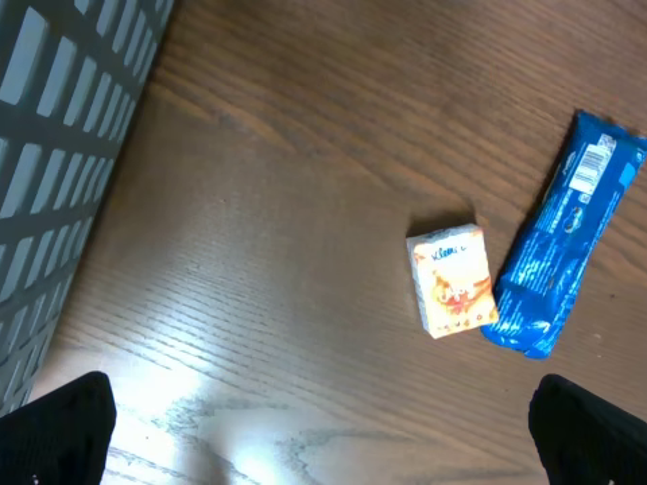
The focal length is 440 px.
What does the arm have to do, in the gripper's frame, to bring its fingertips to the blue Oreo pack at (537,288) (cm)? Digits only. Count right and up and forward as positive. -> 16.5, -10.4, 21.1
